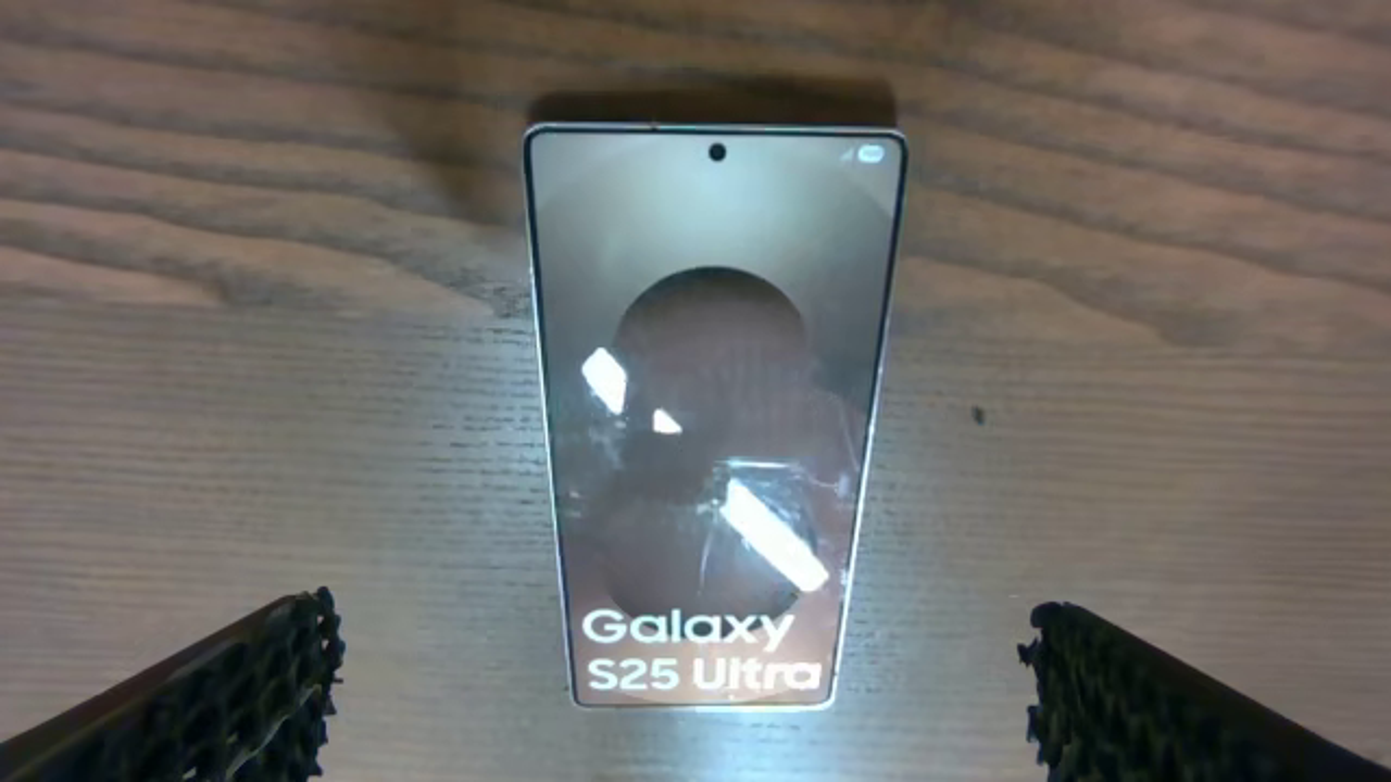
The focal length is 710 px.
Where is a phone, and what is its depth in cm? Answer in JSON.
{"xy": [711, 231], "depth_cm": 14.6}
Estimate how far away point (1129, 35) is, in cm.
14.4
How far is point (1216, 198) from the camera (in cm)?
15.9
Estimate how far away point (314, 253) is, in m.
0.153
